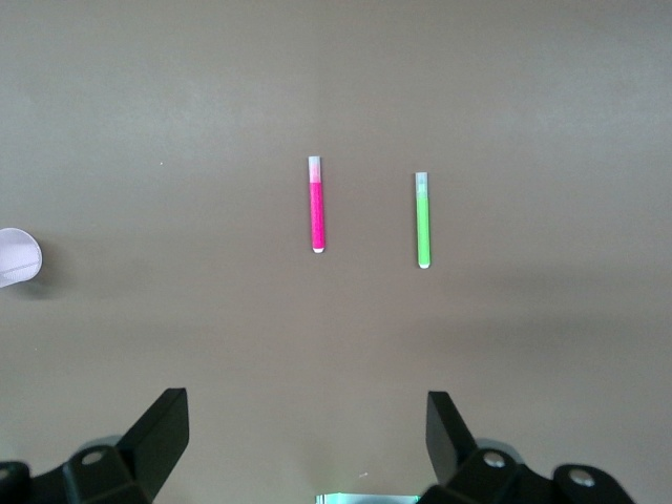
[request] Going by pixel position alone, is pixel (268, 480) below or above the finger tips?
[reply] Below.
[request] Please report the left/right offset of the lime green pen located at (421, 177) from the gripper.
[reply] 12.8 centimetres right.
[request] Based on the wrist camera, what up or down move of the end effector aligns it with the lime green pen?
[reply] 11.7 centimetres up.
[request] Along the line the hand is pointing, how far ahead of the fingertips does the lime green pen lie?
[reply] Roughly 40.8 centimetres.
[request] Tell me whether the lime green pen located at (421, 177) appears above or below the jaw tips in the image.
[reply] Above.
